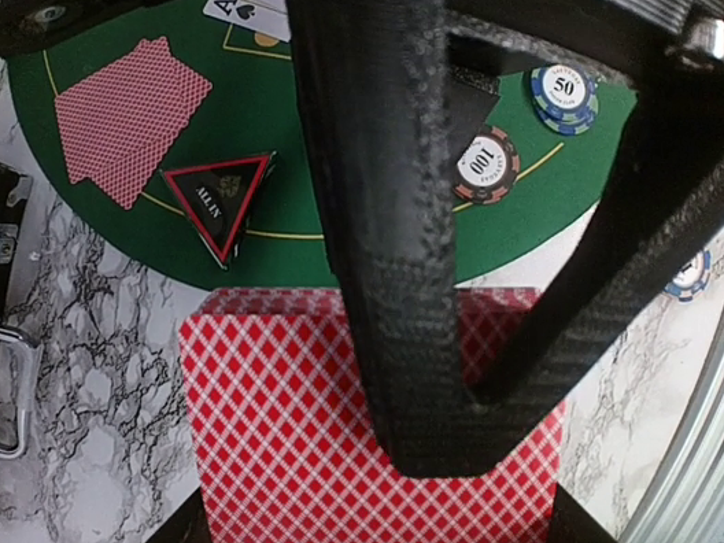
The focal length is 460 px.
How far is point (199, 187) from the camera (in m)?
0.232
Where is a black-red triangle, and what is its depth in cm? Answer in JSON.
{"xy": [217, 192], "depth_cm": 23.1}
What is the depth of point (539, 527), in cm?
7.0
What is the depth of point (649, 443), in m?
0.247
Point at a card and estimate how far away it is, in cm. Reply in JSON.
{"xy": [229, 7], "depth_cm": 23.7}
